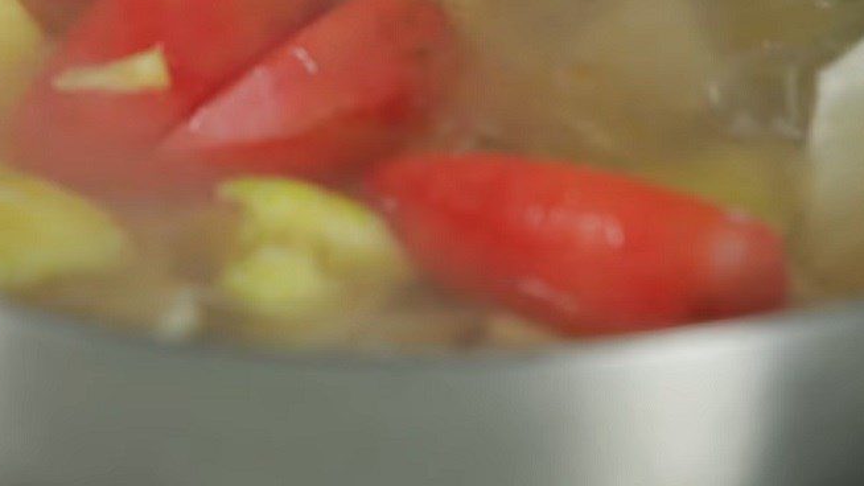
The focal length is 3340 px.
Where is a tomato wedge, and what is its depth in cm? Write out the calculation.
Pixel: (580, 242)
Opposite edges: (374, 198), (786, 285)
Apparent span = √((786 − 374)² + (285 − 198)²) = 421 px
Real span ≈ 5.8 cm
Distance = focal length × real span ÷ apparent span = 3340 × 5.8 ÷ 421 = 46.0 cm
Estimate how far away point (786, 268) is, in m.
0.468
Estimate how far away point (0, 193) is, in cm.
47.1
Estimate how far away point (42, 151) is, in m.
0.490
